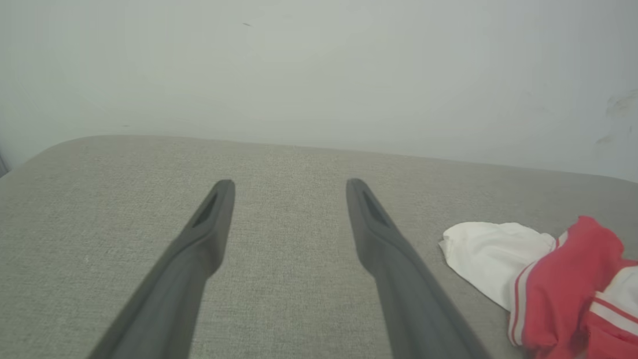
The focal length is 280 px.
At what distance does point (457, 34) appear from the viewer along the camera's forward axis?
53.3 centimetres

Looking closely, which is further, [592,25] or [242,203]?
[592,25]

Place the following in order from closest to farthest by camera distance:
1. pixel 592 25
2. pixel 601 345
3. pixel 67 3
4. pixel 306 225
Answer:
pixel 601 345
pixel 306 225
pixel 67 3
pixel 592 25

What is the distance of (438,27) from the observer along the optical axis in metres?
0.523

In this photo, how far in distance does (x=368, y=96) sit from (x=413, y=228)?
0.352 meters

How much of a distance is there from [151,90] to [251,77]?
21.1cm

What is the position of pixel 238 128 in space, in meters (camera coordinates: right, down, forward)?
(-0.177, -0.113, 0.604)

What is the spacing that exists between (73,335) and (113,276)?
4.9 centimetres

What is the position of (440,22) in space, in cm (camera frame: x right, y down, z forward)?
(22.3, -29.0, 51.9)

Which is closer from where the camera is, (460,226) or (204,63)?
(460,226)

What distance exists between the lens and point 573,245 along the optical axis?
261 mm

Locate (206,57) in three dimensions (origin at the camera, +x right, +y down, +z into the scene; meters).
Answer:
(-0.218, -0.236, 0.521)

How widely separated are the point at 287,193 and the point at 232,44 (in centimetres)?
34.6

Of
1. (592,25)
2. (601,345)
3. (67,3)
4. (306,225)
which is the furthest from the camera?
(592,25)

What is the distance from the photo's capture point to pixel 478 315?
0.791ft

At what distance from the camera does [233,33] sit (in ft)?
1.645

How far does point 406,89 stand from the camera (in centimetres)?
58.4

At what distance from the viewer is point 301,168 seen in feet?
1.299

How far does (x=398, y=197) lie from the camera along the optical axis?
1.190 feet

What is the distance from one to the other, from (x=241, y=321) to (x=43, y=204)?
26.0 centimetres

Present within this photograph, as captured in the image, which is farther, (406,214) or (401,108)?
(401,108)

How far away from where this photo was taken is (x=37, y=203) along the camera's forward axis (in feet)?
0.908

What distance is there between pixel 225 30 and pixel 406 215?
0.448 m
